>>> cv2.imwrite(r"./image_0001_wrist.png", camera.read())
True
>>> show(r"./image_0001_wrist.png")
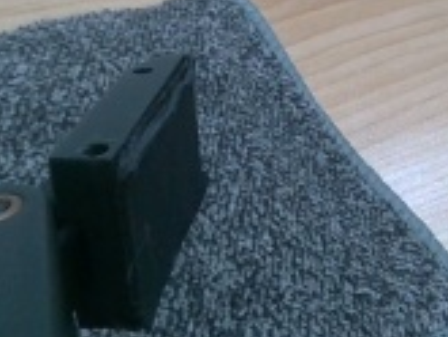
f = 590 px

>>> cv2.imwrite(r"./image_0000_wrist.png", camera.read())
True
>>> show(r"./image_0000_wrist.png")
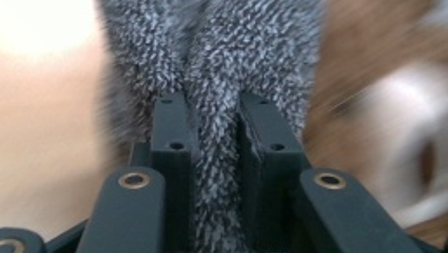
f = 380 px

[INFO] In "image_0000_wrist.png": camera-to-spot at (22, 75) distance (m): 0.228
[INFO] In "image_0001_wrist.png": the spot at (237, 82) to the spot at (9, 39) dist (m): 0.063
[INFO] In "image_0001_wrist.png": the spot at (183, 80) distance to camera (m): 0.099
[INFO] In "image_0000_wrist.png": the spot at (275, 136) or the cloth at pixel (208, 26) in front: spot at (275, 136)
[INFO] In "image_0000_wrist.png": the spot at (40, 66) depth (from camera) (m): 0.239
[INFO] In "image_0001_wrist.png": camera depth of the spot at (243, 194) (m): 0.154
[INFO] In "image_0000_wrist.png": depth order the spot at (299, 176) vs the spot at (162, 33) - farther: spot at (162, 33)
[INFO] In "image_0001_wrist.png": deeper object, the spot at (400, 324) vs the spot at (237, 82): spot at (237, 82)
